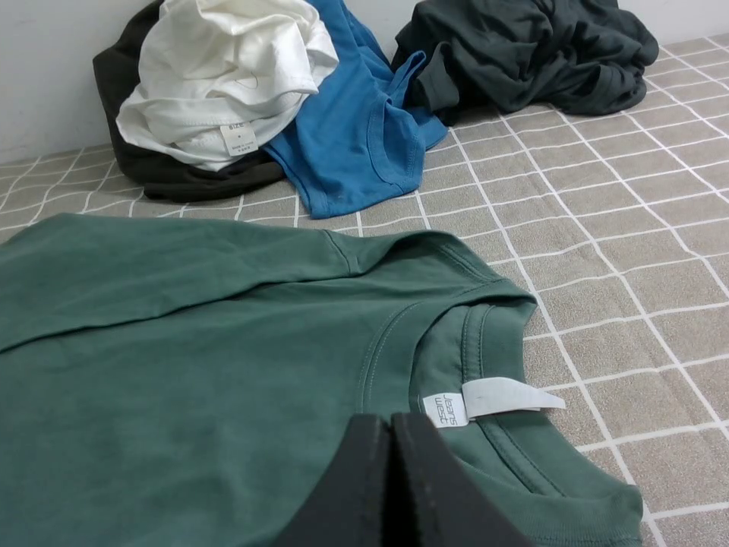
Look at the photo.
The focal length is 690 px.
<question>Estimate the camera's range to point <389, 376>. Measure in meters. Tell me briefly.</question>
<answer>The range from the camera to point <389, 376> is 0.368 metres.</answer>
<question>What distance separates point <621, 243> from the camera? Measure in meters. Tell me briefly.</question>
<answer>The estimated depth of point <621, 243> from the camera is 0.439 metres.</answer>
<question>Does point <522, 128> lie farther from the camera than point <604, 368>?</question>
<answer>yes</answer>
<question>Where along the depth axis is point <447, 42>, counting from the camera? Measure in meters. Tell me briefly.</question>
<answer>Seen from the camera, point <447, 42> lies at a depth of 0.602 metres.</answer>
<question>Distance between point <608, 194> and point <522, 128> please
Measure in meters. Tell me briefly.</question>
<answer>The distance separating point <608, 194> and point <522, 128> is roughly 0.140 metres.</answer>
